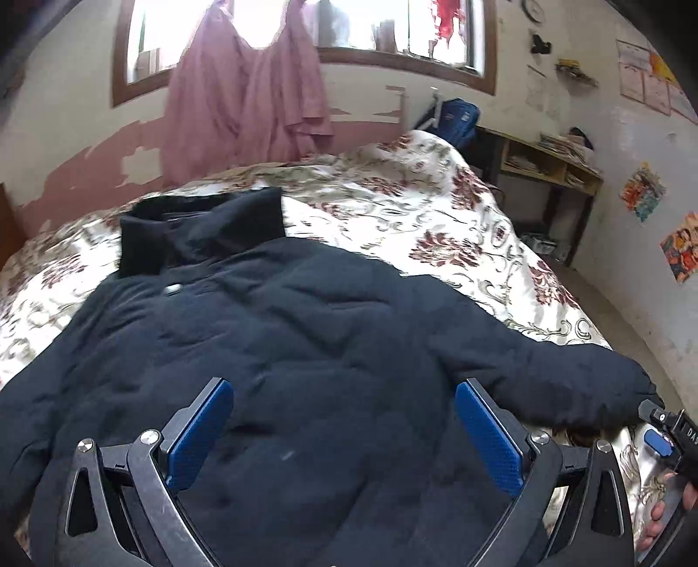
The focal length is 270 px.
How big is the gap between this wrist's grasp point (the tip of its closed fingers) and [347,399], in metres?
0.077

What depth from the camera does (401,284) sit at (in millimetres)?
317

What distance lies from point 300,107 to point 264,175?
1.080 feet

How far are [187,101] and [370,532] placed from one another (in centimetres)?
121.0

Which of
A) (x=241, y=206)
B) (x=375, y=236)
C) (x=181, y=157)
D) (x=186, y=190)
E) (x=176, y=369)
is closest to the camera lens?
(x=176, y=369)

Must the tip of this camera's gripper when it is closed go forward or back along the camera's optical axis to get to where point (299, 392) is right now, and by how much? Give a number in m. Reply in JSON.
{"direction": "forward", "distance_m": 0.061}

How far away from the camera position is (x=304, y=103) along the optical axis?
2.574 feet

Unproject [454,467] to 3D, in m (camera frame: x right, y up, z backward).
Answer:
(0.084, -0.126, -0.167)

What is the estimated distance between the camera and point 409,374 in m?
0.226

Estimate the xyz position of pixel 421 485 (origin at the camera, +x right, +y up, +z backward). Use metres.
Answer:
(0.054, -0.127, -0.152)

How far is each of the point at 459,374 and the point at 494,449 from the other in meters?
0.161

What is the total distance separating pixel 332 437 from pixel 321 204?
611 millimetres

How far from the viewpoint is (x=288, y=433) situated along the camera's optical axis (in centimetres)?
16.4

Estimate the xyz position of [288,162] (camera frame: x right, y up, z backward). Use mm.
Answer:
(-210, 526, -886)

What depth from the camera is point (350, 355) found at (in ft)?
0.762

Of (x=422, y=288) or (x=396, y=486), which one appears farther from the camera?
(x=422, y=288)

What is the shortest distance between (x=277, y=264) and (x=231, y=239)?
0.065 m

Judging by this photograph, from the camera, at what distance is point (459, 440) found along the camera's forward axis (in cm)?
18.3

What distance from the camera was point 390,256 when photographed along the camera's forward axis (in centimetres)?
51.0

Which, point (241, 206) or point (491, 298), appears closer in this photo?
point (241, 206)

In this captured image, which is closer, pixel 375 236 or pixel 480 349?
pixel 480 349

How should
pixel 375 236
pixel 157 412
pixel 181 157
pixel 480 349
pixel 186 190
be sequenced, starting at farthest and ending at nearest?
1. pixel 181 157
2. pixel 186 190
3. pixel 375 236
4. pixel 480 349
5. pixel 157 412

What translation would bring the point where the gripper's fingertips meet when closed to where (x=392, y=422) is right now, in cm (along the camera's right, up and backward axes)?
(3.7, -5.7, -6.1)

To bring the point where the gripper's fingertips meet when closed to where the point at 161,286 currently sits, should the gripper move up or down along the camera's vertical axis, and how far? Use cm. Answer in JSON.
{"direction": "up", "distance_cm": 5.4}

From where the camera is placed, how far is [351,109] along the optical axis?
89.8 centimetres

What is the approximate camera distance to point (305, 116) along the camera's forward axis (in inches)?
31.92

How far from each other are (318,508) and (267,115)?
42.57 inches
